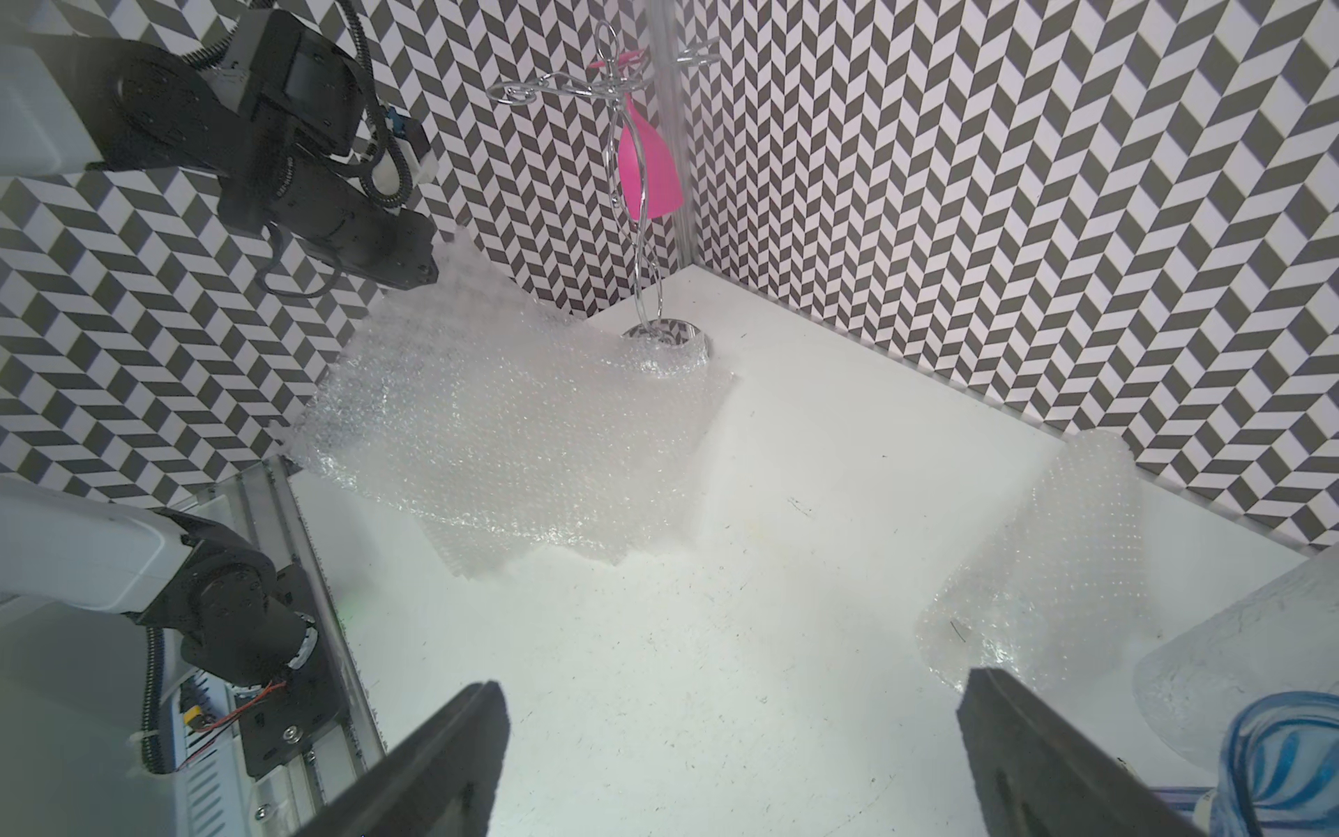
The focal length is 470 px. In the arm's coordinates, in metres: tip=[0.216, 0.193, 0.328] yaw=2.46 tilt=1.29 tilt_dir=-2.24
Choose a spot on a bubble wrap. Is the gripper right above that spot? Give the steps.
Bubble wrap: pixel (1039, 608)
Where the gripper would land: below the picture
Gap right in the picture ≈ 0.266 m
Gap up in the picture ≈ 0.154 m
Picture right, in the arm's axes = (cos(yaw), sin(yaw)) = (cos(2.46), sin(2.46)) = (-0.777, 0.630)
Picture up, in the arm's axes = (-sin(yaw), cos(yaw)) = (-0.630, -0.777)
Move = gap right · picture right + gap up · picture up = 0.266 · (-0.777, 0.630) + 0.154 · (-0.630, -0.777) = (-0.304, 0.048) m
Target = tip + move = (0.216, 0.193) + (-0.304, 0.048) = (-0.088, 0.241) m
Length of the move = √((-0.304)² + 0.048²) = 0.308 m
Lined up (within 0.02 m)? 0.308 ≥ 0.02, so no
